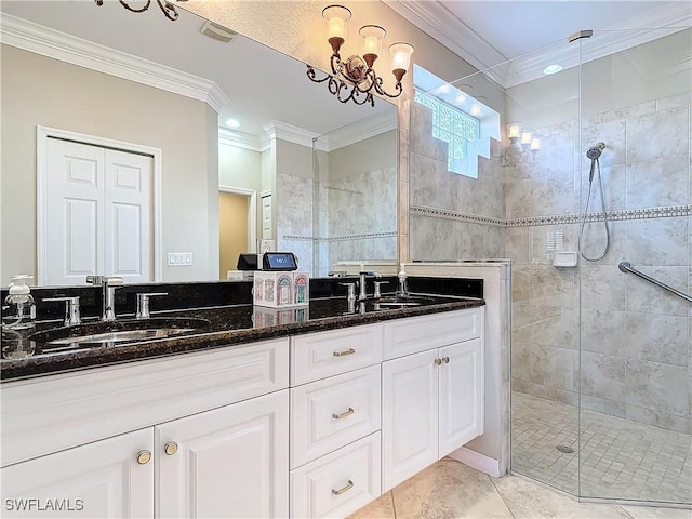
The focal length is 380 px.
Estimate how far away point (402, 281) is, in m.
2.17
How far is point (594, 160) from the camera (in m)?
2.58
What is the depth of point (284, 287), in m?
1.50
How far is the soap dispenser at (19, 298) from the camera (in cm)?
106.5
